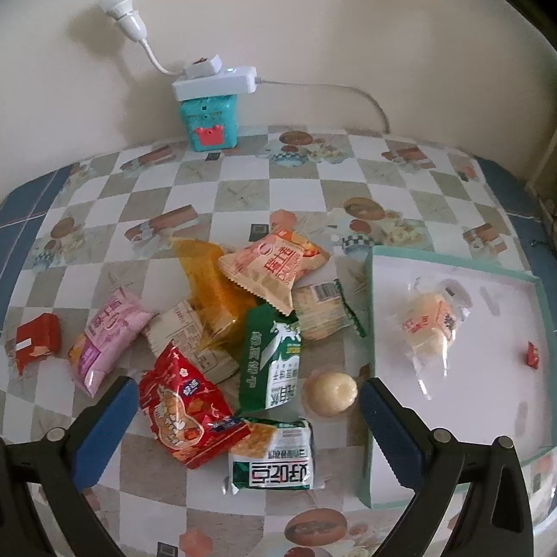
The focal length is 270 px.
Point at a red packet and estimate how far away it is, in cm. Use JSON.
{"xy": [186, 411], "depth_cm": 17.4}
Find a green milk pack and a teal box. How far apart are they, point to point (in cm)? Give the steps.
Green milk pack: pixel (272, 359), depth ≈ 17.3 cm
Teal box: pixel (212, 124), depth ≈ 31.6 cm
Difference in the image plane ≈ 29.7 cm
Depth difference = 31.6 - 17.3 = 14.3 cm
Distance = sqrt(difference in the image plane^2 + depth difference^2) = sqrt(29.7^2 + 14.3^2) = 33.0 cm
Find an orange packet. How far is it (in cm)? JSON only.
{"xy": [212, 290], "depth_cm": 20.9}
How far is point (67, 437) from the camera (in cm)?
6.0
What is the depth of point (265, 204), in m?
0.301
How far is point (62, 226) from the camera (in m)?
0.332
